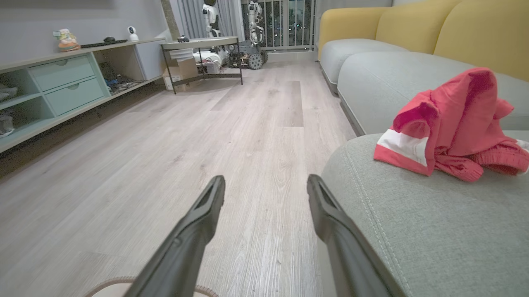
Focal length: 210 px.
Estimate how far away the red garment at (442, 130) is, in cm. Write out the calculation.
Physical span ~ 12.8 cm
Edge pixels: (428, 90), (459, 178)
Span in the image = sqrt((459 - 428)**2 + (178 - 90)**2) = 93 px
Distance from the camera = focal length * physical span / span in the image = 210 * 12.8 / 93 = 28.9 cm
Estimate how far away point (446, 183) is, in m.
0.282
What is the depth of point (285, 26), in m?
3.554
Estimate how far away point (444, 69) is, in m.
0.829
